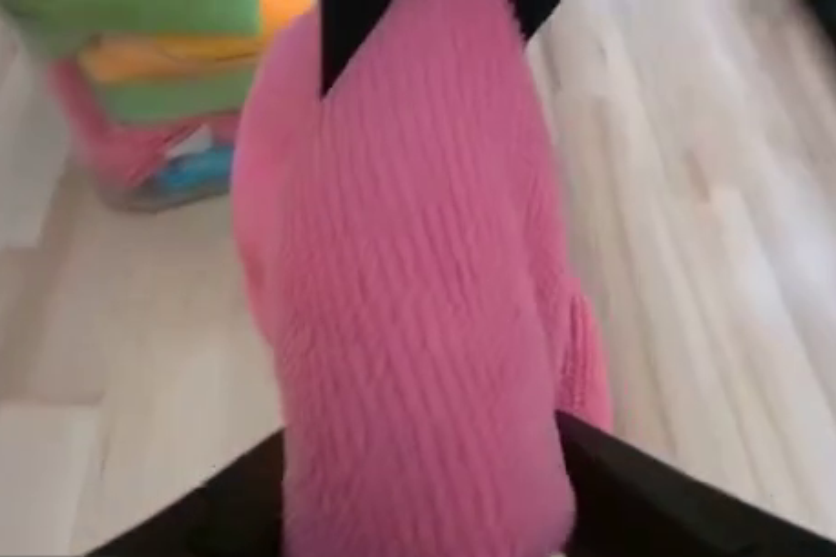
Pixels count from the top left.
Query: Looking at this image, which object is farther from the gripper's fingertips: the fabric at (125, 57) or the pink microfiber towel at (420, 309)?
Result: the fabric
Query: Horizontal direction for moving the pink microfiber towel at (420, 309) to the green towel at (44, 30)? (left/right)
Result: left
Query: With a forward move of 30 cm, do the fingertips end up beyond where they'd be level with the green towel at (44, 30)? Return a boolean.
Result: true
